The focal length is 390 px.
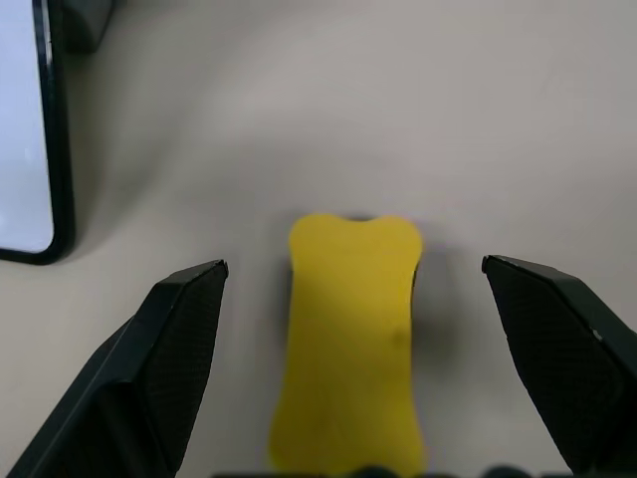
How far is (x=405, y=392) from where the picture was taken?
89mm

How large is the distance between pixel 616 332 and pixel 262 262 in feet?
0.276

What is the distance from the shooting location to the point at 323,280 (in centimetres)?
10.1

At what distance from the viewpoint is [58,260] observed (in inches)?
4.57

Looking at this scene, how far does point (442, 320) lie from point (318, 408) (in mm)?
44

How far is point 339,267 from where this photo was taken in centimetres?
10.4

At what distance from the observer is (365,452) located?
83 millimetres

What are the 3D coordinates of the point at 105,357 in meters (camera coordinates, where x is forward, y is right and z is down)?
(0.062, -0.033, 0.019)

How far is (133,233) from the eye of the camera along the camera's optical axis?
11.9 cm

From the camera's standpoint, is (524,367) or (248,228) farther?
(248,228)

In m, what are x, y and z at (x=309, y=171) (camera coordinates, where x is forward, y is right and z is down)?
(0.124, -0.001, -0.021)

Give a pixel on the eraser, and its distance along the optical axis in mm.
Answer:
(350, 339), 92 mm

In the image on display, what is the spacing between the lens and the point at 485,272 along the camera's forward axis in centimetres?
9.8

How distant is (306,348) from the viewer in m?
0.093

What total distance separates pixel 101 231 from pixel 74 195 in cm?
1.3

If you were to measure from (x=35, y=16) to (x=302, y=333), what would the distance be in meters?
0.101
